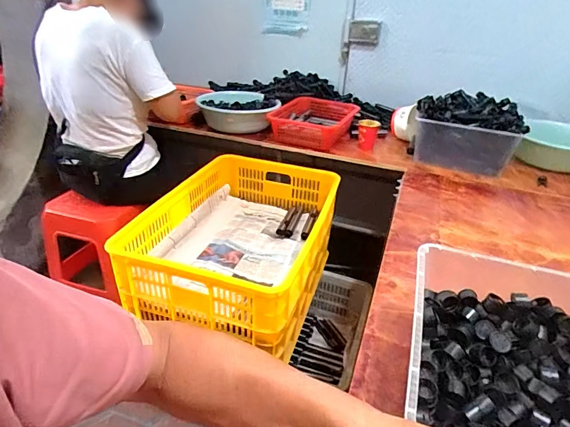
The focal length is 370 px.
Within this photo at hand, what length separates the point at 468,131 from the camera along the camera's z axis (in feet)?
3.387

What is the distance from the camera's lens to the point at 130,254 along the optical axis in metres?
0.787

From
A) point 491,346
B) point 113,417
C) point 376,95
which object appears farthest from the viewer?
point 376,95

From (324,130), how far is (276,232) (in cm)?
35.4

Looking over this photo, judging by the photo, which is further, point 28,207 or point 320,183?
point 28,207

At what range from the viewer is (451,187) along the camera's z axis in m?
1.005

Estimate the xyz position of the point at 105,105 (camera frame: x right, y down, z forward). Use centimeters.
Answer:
(-51.7, -31.2, 107.7)

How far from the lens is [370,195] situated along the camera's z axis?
168.9cm

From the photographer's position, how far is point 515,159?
109.1cm

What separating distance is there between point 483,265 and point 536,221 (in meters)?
0.316

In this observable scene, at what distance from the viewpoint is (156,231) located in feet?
3.186

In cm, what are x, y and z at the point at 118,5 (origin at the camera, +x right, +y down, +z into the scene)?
(-53.9, -67.3, 120.8)

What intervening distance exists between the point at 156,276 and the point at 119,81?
23.46 inches

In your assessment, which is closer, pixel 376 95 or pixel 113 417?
pixel 113 417

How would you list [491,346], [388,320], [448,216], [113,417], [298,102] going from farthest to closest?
1. [298,102]
2. [113,417]
3. [448,216]
4. [388,320]
5. [491,346]

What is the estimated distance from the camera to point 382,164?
112.0 cm

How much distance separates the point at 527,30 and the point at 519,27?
38mm

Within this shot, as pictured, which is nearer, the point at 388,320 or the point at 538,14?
the point at 388,320

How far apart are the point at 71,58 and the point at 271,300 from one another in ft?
2.884

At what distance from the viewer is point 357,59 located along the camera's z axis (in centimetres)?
155.4

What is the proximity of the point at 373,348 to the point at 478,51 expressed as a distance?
4.866 feet

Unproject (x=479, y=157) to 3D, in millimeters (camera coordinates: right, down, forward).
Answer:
(561, -161, 1074)

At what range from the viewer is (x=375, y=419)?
262 millimetres
